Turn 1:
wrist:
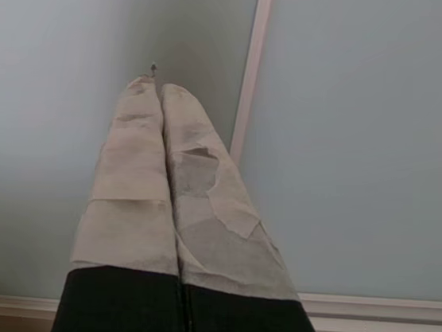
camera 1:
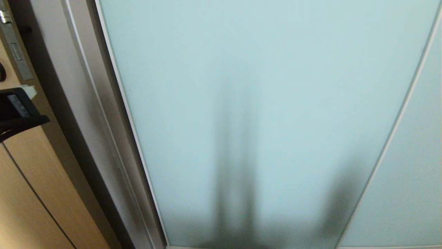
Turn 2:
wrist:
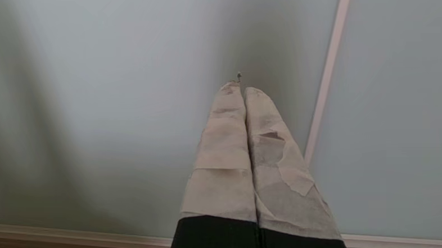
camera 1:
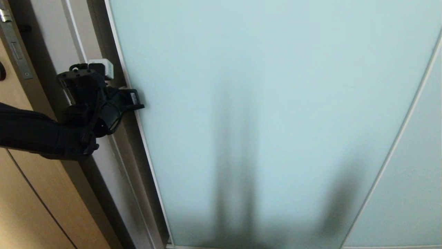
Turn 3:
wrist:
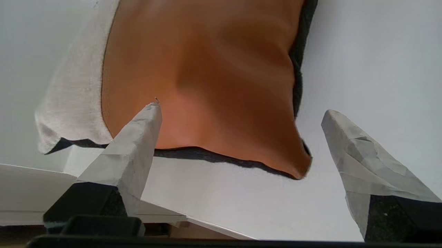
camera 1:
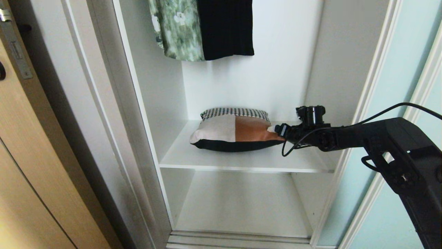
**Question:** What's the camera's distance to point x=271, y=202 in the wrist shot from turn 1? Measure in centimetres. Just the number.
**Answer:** 62.5

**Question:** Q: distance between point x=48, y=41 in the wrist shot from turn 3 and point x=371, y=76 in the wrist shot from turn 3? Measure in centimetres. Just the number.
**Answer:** 53.4

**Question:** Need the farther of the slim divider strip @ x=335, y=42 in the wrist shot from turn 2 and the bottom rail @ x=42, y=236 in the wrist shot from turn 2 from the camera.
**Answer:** bottom rail

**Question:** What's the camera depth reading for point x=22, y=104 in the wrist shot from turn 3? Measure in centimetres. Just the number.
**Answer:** 40.1

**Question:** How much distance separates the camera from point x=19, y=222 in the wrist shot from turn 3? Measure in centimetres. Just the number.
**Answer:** 42.4

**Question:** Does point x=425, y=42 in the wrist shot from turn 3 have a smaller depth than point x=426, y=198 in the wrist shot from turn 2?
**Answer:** yes

